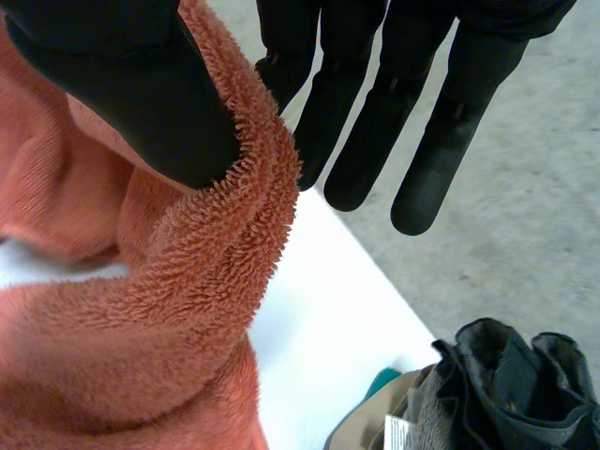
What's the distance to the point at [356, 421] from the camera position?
approx. 14.4 inches

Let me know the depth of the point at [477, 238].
approx. 22.8 inches

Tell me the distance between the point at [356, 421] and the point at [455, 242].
approx. 13.7 inches

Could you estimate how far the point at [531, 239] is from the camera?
approx. 21.2 inches

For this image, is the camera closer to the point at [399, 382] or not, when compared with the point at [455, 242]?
yes

